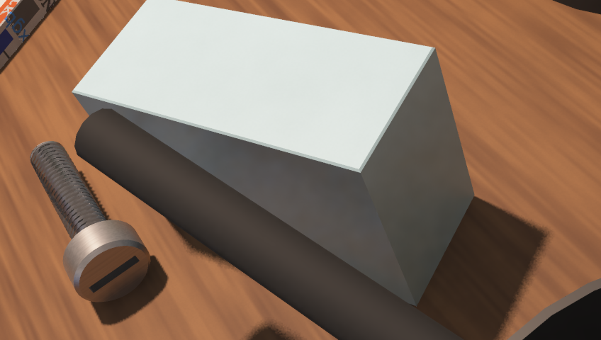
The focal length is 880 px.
- What distance separates the bolt at pixel (96, 241) from the camera?
- The bolt at pixel (96, 241) sits 0.405m from the camera.
- Along the viewing direction, how far away is the box at pixel (301, 127)?
- Looking through the camera, the box at pixel (301, 127) is about 0.326m away.
- closest to cam between the point at (173, 186) and the point at (38, 326)?
- In the comparison between the point at (173, 186) and the point at (38, 326), the closer to the camera is the point at (173, 186).
- Judging by depth only, is the point at (532, 71) nearer to the viewer than the point at (293, 294)? True or false?
- False.
- Depth order question: does the point at (244, 15) come after the point at (106, 160) going away from the camera? True or false?
- True.
- The box at pixel (301, 127) from the bolt at pixel (96, 241), distance?
- Measured in 3D, the distance from the box at pixel (301, 127) to the bolt at pixel (96, 241) is 0.132m.
